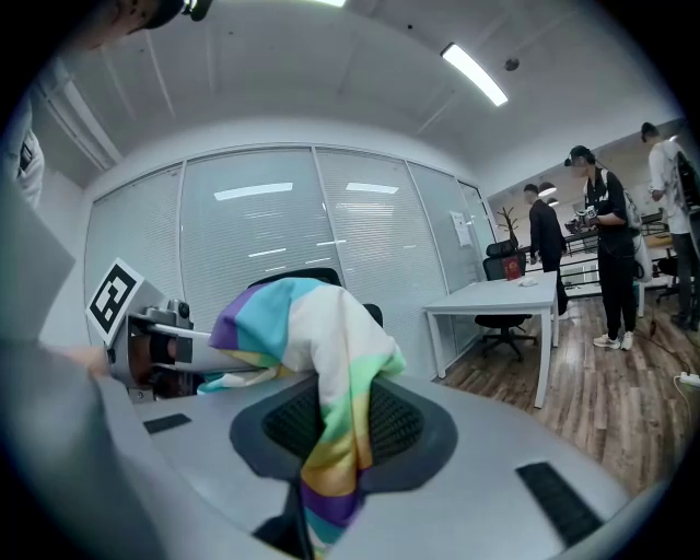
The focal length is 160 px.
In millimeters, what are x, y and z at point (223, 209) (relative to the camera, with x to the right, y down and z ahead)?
(-837, -501, 888)

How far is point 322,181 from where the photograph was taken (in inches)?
45.96

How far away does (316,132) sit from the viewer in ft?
3.92

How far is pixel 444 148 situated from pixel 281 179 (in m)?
2.74

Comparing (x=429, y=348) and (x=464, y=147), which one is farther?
(x=464, y=147)

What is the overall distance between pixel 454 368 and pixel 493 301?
36.62 inches

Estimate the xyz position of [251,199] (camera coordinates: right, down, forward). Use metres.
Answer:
(-0.675, -0.584, 0.963)

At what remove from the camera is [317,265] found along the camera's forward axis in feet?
3.61

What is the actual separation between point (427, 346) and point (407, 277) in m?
0.67

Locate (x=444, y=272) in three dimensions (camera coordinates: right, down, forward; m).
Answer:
(0.991, -0.121, 1.576)

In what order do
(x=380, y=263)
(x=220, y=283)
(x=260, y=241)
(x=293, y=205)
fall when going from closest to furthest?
(x=220, y=283), (x=260, y=241), (x=293, y=205), (x=380, y=263)

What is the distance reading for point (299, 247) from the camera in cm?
106.2

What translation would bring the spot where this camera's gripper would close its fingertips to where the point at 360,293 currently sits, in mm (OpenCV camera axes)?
(87, 14, 1088)

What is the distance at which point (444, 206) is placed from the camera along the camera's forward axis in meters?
1.74

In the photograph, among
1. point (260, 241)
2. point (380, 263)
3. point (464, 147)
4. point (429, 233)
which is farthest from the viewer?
point (464, 147)

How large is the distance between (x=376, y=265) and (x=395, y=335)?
58.3cm

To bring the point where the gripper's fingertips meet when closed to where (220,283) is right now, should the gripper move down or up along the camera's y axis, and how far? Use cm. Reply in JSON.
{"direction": "up", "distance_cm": 5.7}

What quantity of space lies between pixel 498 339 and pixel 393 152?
230.5cm

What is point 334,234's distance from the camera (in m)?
1.17

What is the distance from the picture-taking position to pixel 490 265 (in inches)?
59.81

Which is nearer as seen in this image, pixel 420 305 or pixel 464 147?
pixel 420 305

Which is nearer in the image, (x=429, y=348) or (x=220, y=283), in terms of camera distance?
(x=220, y=283)

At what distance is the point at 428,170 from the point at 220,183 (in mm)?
2220

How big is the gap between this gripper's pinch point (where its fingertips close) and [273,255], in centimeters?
103.8

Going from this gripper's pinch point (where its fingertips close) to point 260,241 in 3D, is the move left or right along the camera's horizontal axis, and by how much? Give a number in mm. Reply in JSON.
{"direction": "left", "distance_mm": 563}

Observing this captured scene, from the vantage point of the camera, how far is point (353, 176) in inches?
50.88

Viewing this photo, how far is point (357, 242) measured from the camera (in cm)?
122.9
